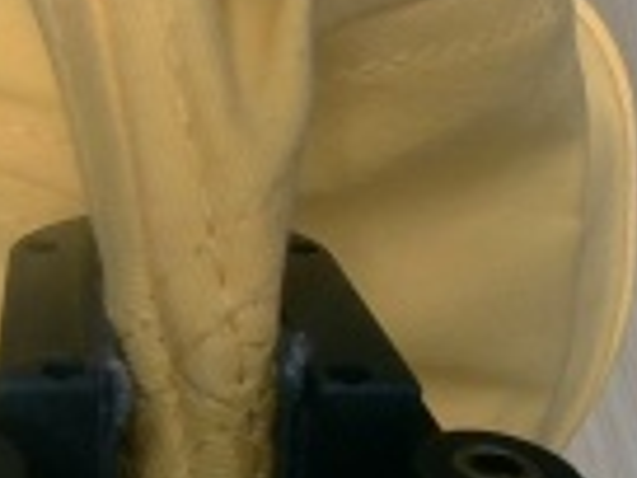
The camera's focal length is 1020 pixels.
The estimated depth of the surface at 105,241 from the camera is 8.2 cm.
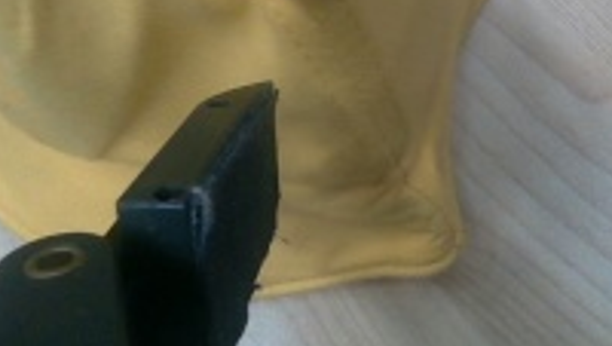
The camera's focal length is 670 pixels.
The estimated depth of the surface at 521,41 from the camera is 20.6 cm.
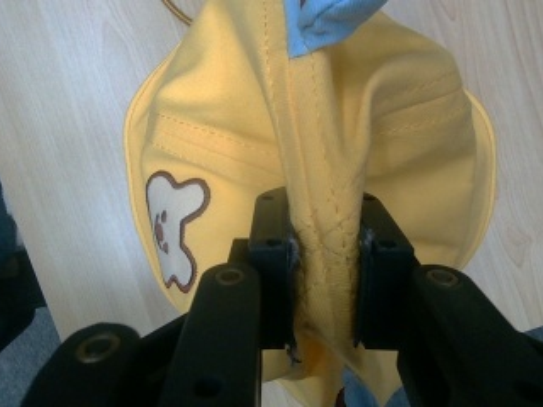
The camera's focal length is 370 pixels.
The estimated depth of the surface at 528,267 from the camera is 33.7 cm.
